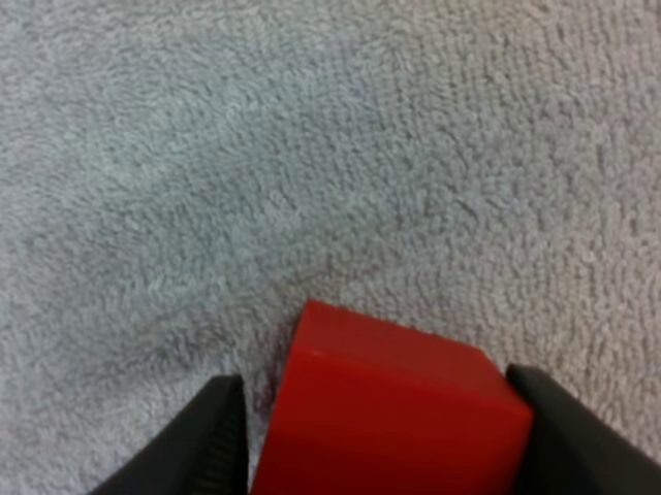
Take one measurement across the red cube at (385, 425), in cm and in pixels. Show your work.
True span ≈ 4.0 cm
Edge pixels: (277, 396), (518, 462)
Apparent span = √((518 - 277)² + (462 - 396)²) = 250 px
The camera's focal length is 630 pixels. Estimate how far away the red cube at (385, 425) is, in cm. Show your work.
Distance = focal length · true span / apparent span = 630 · 4.0 / 250 = 10.1 cm
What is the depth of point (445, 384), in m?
0.101
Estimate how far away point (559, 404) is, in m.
0.099
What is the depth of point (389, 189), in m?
0.128
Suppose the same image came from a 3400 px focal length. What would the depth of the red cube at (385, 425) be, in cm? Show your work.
Distance = focal length · true span / apparent span = 3400 · 4.0 / 250 = 54.4 cm
